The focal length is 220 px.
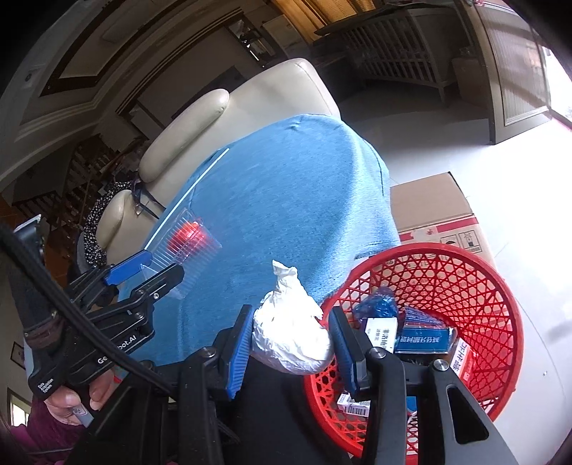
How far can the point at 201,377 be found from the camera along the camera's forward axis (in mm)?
61

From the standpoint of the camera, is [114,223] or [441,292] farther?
[114,223]

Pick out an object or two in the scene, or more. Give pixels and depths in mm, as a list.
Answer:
- red basket (465, 272): 190 mm

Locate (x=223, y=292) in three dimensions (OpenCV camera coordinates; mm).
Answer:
(-91, 56, 291)

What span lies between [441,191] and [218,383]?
0.495m

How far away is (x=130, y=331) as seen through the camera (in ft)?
0.349

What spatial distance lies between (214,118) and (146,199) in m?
0.496

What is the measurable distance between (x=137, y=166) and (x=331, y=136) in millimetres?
3645

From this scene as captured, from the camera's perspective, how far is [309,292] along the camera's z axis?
216 mm

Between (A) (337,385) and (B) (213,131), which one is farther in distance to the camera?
(B) (213,131)

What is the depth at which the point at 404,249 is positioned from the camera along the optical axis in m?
0.230

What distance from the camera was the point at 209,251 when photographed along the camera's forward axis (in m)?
0.380

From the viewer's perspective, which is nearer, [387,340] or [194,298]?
[387,340]

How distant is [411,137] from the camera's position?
115.1 cm

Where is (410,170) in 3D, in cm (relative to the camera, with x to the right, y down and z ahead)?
(66.8, -45.2, 102.2)

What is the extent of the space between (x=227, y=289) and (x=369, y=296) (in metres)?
0.189

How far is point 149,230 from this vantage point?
3.134 ft

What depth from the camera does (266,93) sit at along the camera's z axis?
0.695 metres
